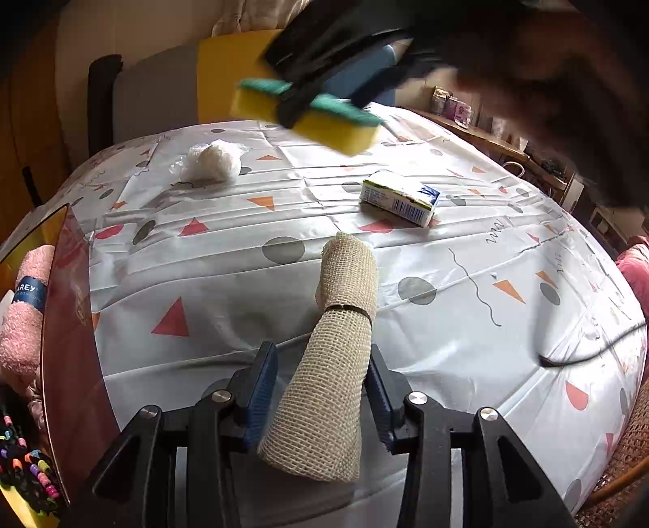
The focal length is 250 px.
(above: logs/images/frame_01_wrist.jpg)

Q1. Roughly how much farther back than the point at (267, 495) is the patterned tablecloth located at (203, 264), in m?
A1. Roughly 0.089 m

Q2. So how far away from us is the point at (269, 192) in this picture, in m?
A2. Roughly 0.243 m

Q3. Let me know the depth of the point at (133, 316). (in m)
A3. Roughly 0.127 m

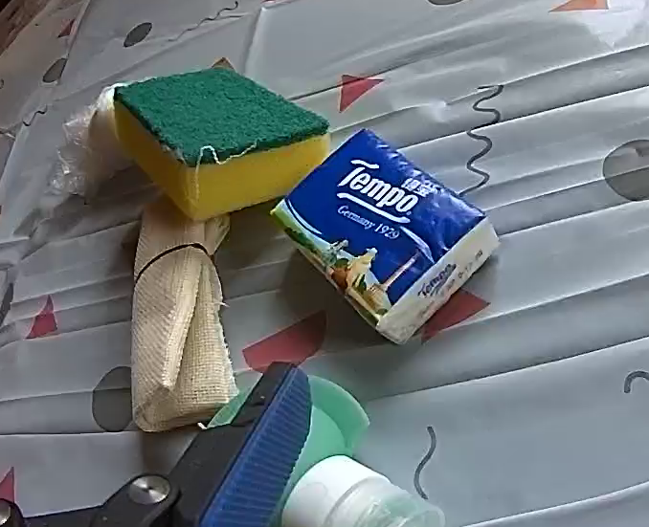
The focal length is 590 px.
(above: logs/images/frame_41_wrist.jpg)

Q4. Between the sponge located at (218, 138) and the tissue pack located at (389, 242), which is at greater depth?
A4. The sponge

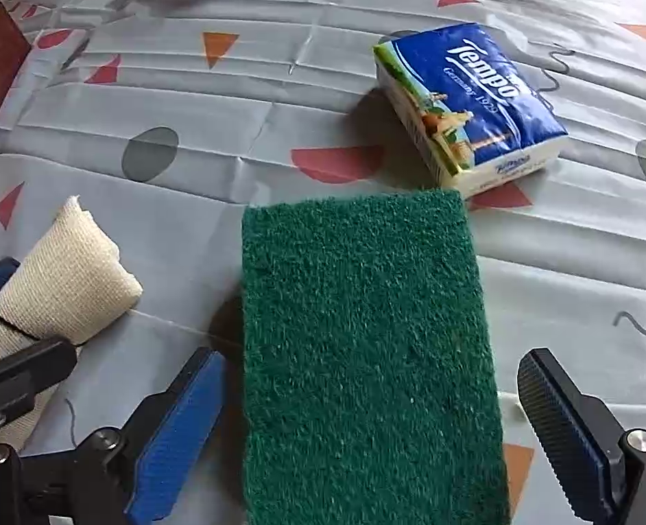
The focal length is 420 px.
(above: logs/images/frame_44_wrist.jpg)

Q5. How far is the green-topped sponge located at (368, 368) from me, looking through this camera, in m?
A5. Roughly 0.107 m

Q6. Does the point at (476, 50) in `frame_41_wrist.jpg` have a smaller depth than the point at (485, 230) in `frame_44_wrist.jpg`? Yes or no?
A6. No

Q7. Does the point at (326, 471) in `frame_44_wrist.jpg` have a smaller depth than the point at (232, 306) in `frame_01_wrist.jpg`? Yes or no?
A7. Yes

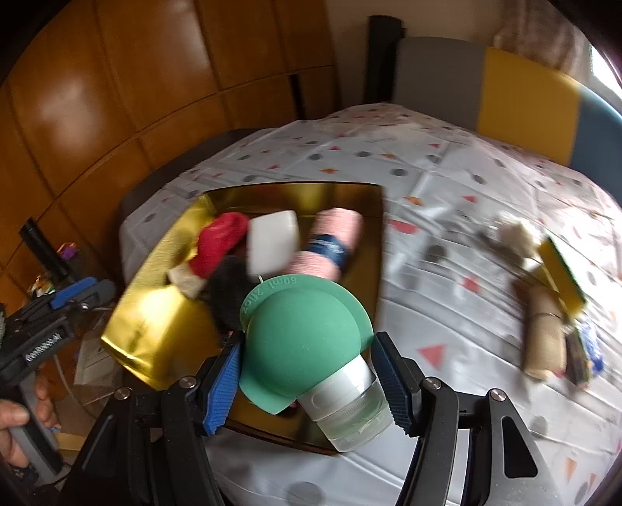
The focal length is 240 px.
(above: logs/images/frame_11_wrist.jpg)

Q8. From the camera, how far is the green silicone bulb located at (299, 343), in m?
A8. Roughly 0.095 m

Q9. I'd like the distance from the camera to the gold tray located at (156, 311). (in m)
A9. Roughly 0.266 m

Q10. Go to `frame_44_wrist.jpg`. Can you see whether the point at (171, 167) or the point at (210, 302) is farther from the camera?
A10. The point at (171, 167)

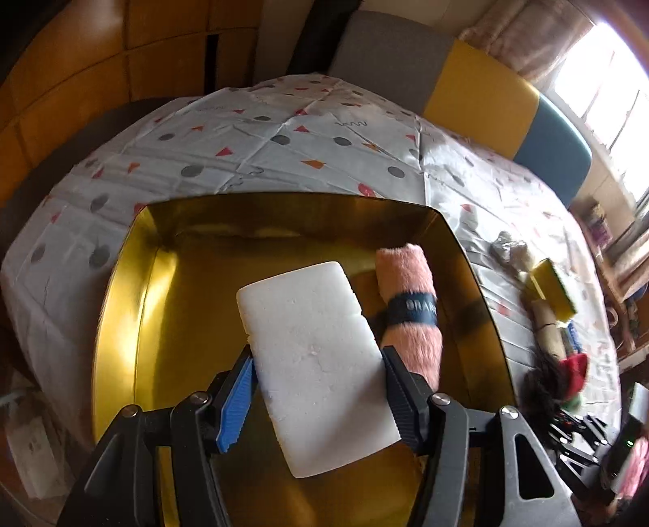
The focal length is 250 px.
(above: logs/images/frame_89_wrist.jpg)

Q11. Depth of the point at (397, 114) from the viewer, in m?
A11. Roughly 0.483 m

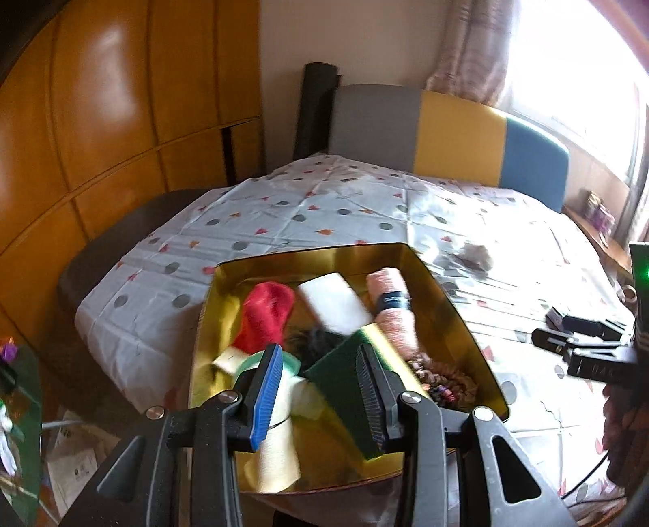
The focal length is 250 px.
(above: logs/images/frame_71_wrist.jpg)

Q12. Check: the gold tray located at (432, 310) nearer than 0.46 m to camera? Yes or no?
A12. Yes

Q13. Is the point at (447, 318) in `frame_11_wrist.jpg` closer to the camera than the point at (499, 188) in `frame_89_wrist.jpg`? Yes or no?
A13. Yes

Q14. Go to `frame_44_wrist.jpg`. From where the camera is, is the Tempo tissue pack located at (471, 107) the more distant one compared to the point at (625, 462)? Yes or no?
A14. Yes

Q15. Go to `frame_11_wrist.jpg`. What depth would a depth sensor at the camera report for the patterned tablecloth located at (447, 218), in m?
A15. Roughly 0.291 m

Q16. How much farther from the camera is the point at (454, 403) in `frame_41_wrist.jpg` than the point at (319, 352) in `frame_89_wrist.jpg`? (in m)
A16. 0.080 m

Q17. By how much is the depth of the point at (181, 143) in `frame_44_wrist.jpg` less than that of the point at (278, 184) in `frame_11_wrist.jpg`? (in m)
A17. 0.126 m

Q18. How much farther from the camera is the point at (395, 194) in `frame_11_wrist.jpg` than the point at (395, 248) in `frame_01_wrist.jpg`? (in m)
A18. 0.140 m

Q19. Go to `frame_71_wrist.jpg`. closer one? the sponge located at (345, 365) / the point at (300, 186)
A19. The sponge located at (345, 365)

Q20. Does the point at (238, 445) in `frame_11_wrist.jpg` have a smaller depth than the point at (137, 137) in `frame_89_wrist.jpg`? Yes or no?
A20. Yes

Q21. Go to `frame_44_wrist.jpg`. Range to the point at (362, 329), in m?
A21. Roughly 0.112 m

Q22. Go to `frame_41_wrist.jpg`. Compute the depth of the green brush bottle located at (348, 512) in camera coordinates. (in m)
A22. Roughly 0.150 m

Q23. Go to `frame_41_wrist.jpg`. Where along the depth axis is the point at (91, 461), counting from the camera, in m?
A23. Roughly 0.243 m

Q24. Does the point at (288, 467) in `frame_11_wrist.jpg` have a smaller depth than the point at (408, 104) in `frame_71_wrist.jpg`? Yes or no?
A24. Yes

